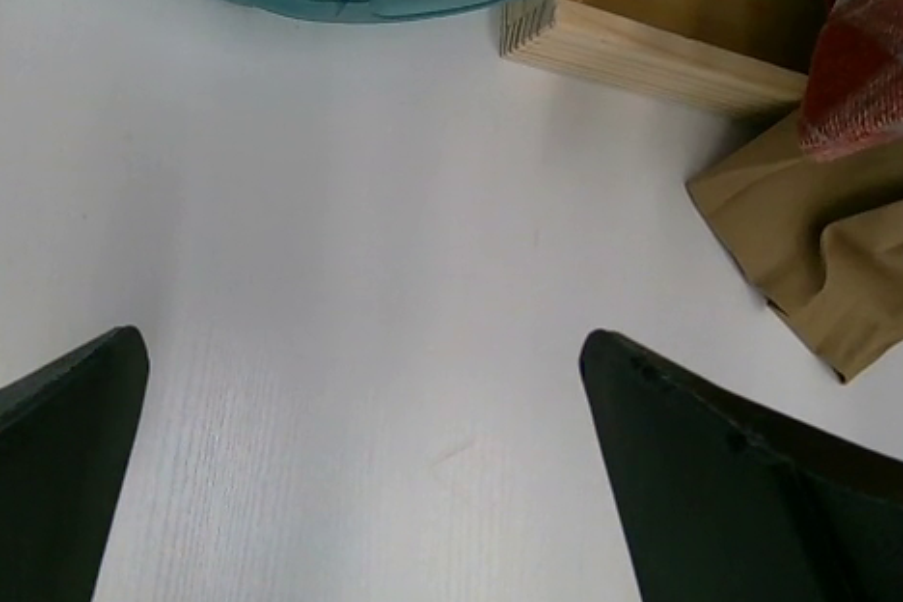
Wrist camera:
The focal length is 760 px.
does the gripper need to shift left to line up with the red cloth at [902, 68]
nope

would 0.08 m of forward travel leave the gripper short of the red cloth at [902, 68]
yep

